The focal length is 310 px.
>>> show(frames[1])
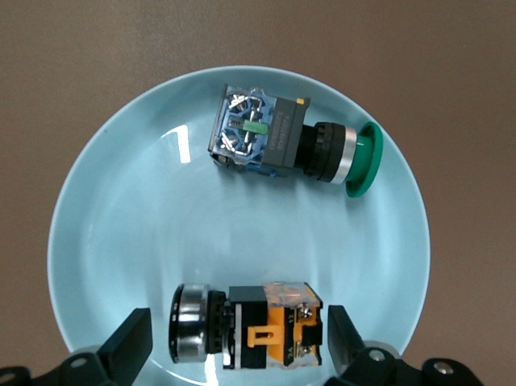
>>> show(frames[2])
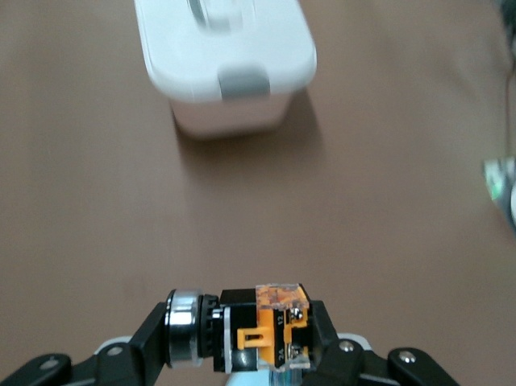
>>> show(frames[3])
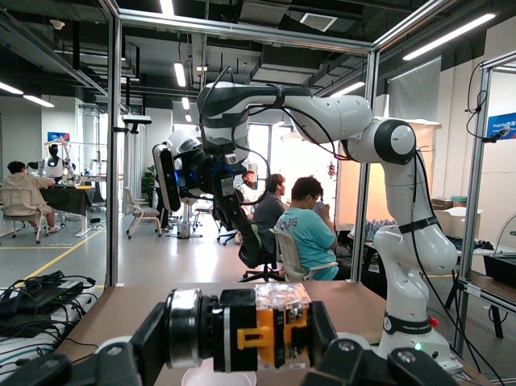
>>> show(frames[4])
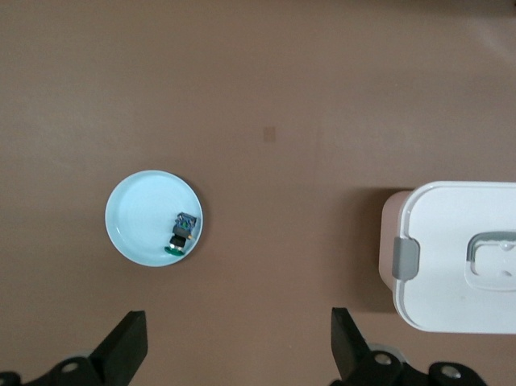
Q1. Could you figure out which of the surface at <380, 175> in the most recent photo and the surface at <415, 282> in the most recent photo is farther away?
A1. the surface at <380, 175> in the most recent photo

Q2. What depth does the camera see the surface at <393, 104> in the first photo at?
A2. approximately 18.1 centimeters

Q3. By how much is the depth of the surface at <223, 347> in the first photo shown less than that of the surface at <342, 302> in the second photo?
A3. 33.7 centimeters

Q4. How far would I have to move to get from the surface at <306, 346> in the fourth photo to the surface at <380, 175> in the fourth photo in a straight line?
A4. approximately 37.8 centimeters

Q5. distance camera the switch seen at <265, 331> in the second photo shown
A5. approximately 13.5 centimeters

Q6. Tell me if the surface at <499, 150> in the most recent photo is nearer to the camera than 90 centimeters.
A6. yes

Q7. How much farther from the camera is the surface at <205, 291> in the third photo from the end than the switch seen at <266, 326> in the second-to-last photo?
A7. 31.7 centimeters

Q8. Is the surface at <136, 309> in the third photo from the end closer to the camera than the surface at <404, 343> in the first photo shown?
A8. no

